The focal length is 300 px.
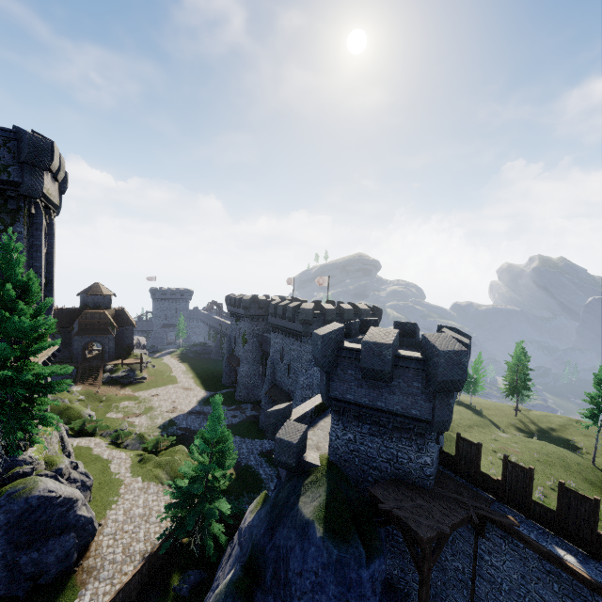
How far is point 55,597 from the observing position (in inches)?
667

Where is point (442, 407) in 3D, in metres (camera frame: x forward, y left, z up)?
(12.48, -5.87, -4.43)

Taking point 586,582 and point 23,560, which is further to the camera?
point 23,560

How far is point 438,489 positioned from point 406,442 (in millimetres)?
2143

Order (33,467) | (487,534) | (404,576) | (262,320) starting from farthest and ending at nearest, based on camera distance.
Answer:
(262,320) > (33,467) > (404,576) > (487,534)

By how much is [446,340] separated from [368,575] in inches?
378

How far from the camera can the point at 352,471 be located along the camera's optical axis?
49.1 ft

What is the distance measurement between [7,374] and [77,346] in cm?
4679

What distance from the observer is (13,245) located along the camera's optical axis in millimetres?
14539

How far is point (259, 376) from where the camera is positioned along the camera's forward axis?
51.5 metres

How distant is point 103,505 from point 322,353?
70.4ft

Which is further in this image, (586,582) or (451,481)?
(451,481)

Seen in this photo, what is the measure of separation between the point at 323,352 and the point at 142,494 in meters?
21.0

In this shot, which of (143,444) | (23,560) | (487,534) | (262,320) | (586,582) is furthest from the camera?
(262,320)

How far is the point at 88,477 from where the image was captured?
22.2 m

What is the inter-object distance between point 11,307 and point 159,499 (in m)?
18.0

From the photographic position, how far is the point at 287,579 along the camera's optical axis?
41.6ft

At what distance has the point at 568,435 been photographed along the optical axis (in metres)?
49.9

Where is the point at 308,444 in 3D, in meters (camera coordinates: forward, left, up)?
(18.69, -0.50, -8.91)

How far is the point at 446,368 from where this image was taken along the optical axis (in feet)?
39.4

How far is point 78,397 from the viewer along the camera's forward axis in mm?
42969

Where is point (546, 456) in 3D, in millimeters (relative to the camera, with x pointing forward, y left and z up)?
(38906, -31672, -20122)

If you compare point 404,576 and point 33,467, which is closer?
point 404,576
